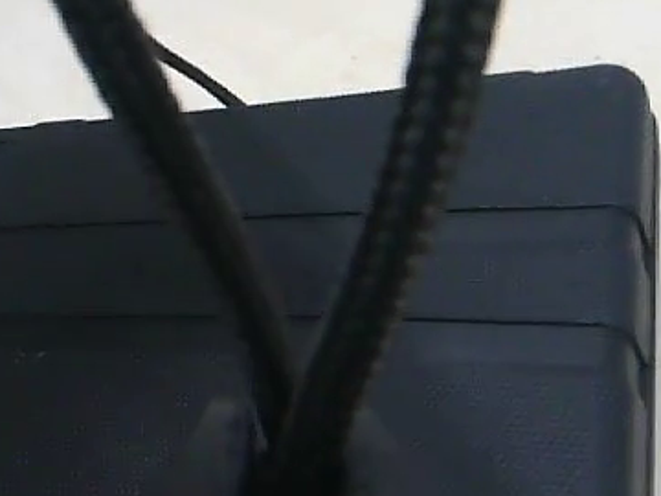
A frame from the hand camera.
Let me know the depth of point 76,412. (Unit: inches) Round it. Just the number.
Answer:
9
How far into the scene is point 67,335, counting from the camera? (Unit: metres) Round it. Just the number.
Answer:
0.25
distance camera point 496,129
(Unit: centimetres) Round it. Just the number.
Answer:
26
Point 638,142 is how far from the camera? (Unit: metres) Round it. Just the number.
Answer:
0.25
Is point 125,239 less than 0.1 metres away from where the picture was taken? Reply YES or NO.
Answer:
NO
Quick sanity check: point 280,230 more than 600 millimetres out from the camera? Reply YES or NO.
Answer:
NO
